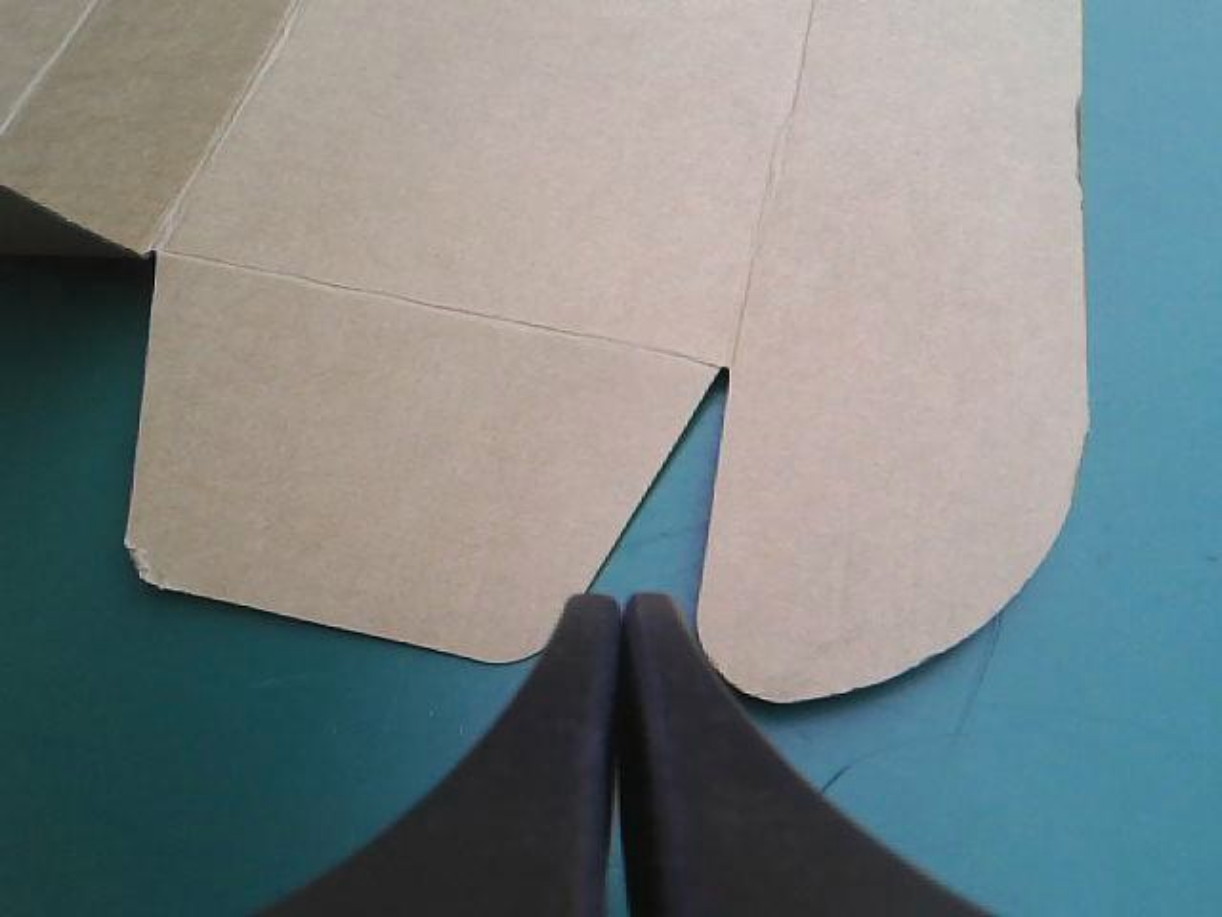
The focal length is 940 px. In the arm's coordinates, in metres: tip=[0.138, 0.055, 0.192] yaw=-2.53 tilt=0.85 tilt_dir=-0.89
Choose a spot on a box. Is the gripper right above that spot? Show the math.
Box: at (480, 287)
Going straight down, the gripper lands at: (644, 767)
Offset right in the image ≈ -0.045 m
Offset up in the image ≈ 0.123 m
Image right, in the arm's axes = (cos(yaw), sin(yaw)) = (cos(-2.53), sin(-2.53)) = (-0.819, -0.574)
Image up, in the arm's axes = (-sin(yaw), cos(yaw)) = (0.574, -0.819)
Move = offset right × image right + offset up × image up = -0.045 × (-0.819, -0.574) + 0.123 × (0.574, -0.819) = (0.107, -0.075) m
New position = tip + move = (0.138, 0.055) + (0.107, -0.075) = (0.245, -0.020) m
Length of the move = √(0.107² + (-0.075)²) = 0.131 m
Lined up (within 0.02 m)? 0.131 ≥ 0.02, so no
